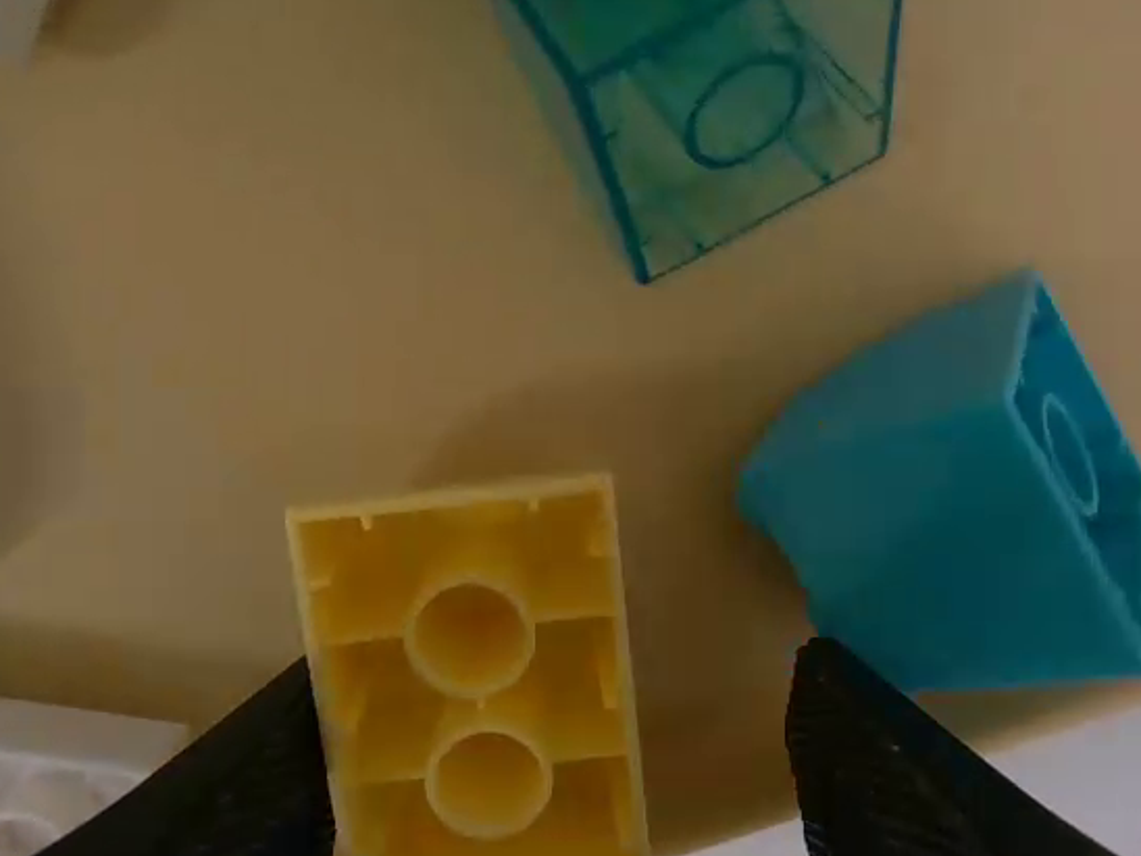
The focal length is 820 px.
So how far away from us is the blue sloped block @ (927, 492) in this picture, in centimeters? 7.8 cm
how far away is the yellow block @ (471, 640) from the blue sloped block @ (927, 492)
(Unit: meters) 0.047 m
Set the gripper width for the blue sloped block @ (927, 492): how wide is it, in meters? 0.041 m
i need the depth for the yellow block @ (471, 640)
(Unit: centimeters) 8.2 cm
